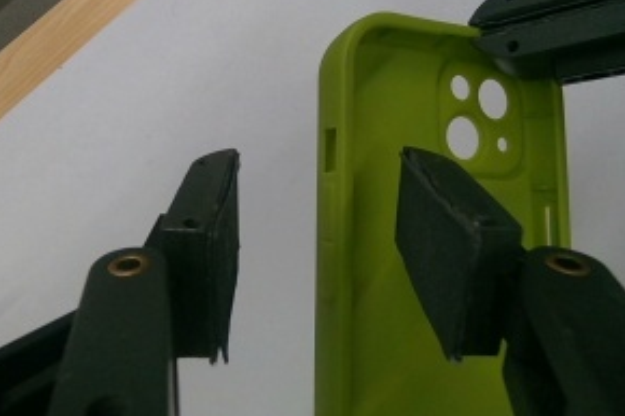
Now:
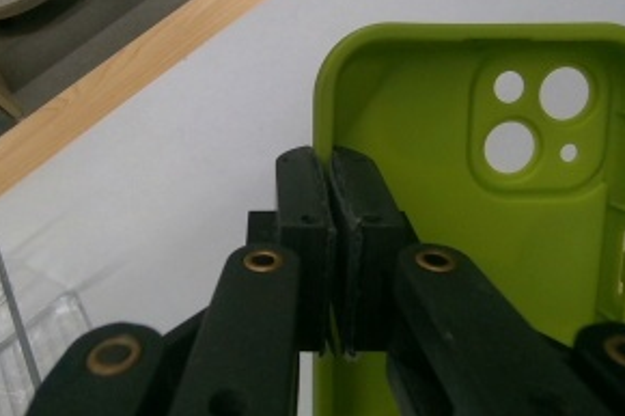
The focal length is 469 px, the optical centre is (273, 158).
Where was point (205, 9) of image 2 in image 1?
[80, 8]
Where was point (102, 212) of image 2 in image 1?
out of view
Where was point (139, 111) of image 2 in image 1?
[15, 129]
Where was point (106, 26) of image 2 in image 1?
out of view
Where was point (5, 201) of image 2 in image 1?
out of view
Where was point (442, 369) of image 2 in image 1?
on the gripper
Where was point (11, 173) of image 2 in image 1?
out of view
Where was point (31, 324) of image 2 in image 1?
out of view
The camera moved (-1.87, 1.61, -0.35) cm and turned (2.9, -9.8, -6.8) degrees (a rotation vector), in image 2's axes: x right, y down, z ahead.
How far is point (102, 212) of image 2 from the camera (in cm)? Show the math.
Same point in image 1: out of view, so can't triangulate
Estimated depth ≈ 33.3 cm
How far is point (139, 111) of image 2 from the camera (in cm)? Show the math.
Same point in image 1: (15, 129)
Lens distortion: small
Without the rotation = (15, 129) rotated by (-2.9, 9.8, 6.8) degrees = (115, 131)
Shift in x = 115 − 139 = -24 px
Pixels from centre = 115 − 273 = -158 px
Depth = (focal length × move right − pixels from centre × move ahead) ÷ shift = (469 × (-1.87) − (-158) × (-0.35)) ÷ (-24) = (-877.03 − 55.3) ÷ (-24) = -932.33 ÷ (-24) = 38.8 cm
